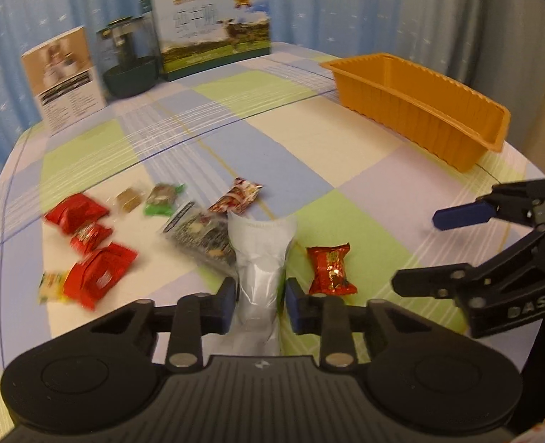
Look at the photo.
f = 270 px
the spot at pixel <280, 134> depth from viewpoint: 32.0 centimeters
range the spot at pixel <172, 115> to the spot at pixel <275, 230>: 29.5 centimeters
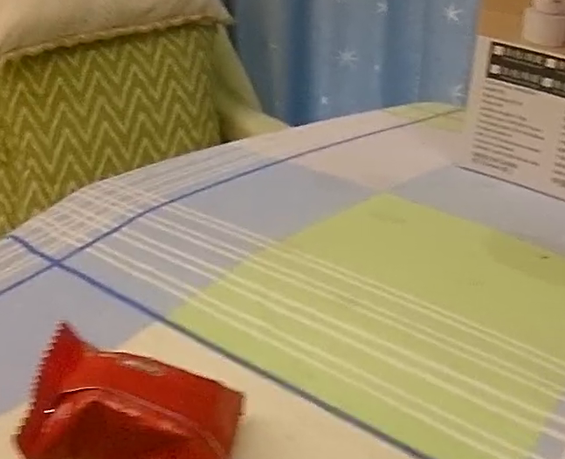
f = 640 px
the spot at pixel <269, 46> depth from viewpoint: 129.7 centimeters
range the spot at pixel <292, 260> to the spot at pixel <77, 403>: 15.3 centimeters
